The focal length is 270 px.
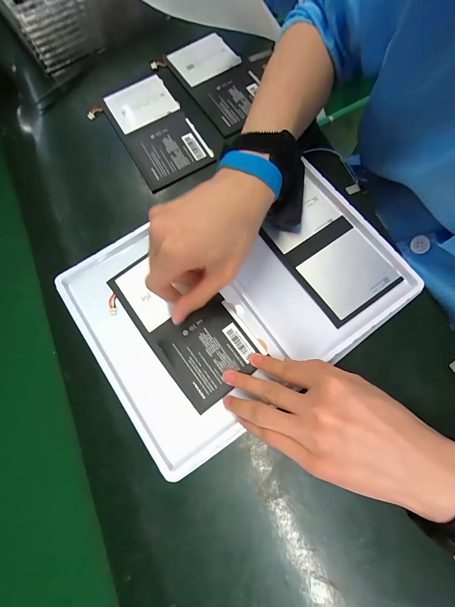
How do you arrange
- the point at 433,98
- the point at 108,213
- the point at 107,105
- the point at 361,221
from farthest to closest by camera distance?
the point at 107,105
the point at 108,213
the point at 361,221
the point at 433,98

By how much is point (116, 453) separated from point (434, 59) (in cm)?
40.6

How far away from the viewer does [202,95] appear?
1.198ft

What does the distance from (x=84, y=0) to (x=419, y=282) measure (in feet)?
1.753

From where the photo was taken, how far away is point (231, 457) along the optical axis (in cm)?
25.5

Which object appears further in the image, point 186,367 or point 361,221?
point 361,221

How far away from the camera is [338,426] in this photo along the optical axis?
185 millimetres

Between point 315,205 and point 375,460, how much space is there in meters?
0.257

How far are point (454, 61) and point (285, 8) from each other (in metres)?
0.872

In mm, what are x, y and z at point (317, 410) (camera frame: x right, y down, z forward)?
(63, 75, 189)

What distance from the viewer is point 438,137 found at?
0.217 meters

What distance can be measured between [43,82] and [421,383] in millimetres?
628

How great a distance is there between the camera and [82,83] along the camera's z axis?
1.280ft

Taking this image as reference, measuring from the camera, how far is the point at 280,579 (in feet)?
0.763

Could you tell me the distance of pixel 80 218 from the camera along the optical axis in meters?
0.324

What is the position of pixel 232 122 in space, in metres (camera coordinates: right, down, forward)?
(0.007, -0.239, 0.356)

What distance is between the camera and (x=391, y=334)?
308mm

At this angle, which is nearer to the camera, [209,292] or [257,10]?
[209,292]

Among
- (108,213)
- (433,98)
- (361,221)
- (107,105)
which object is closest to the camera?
(433,98)

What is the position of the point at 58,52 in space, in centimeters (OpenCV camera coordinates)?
(-23.4, -34.6, 37.3)

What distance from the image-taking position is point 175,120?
355mm

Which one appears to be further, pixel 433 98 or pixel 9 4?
pixel 9 4

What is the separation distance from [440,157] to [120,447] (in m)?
0.370
